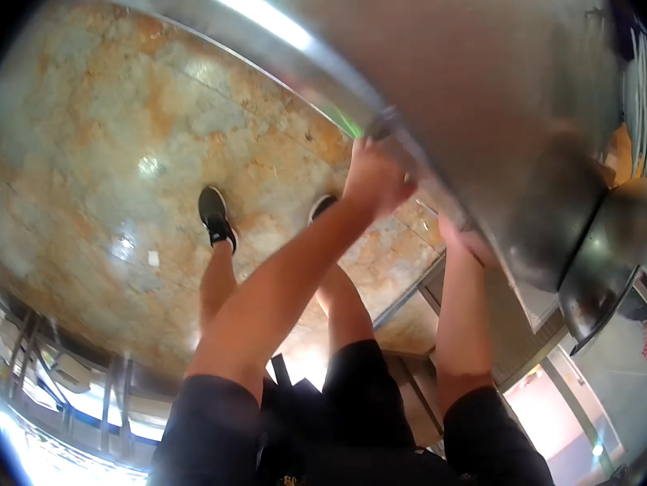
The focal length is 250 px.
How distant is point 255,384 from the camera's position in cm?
22.6

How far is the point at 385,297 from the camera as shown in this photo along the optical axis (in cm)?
141.2

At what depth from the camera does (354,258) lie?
119.4 centimetres

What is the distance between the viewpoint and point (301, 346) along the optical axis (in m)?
1.553

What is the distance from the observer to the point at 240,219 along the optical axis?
0.903 meters

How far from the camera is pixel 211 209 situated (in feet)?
2.672

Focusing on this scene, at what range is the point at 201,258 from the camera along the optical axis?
96.6 cm

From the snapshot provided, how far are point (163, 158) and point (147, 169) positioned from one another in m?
0.072

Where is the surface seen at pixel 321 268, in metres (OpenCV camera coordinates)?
(-0.002, 0.030, 0.294)

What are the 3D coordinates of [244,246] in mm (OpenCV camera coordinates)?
(-315, 13, 956)

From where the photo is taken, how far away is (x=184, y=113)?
0.658m

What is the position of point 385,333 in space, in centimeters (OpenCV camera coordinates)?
(48.2, 71.0, 181.4)

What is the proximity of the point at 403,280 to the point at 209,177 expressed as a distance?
3.866ft

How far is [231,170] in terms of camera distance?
0.807 meters
